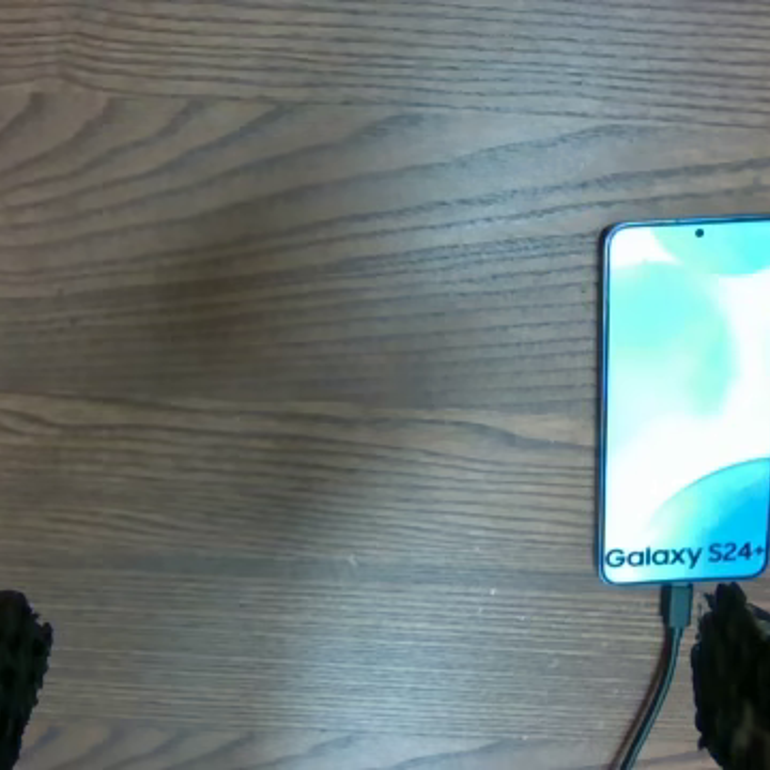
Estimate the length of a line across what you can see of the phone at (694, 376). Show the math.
Physical span: about 15.5 cm
Edges: (692, 579), (697, 220)
Span in the image = sqrt((697 - 692)^2 + (579 - 220)^2) = 359 px
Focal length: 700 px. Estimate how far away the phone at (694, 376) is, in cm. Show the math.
Depth = focal length * physical span / span in the image = 700 * 15.5 / 359 = 30.2 cm
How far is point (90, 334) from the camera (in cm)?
28.8
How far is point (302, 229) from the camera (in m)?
0.281
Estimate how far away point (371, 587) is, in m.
0.315
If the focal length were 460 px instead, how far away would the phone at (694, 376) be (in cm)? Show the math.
Depth = focal length * physical span / span in the image = 460 * 15.5 / 359 = 19.9 cm
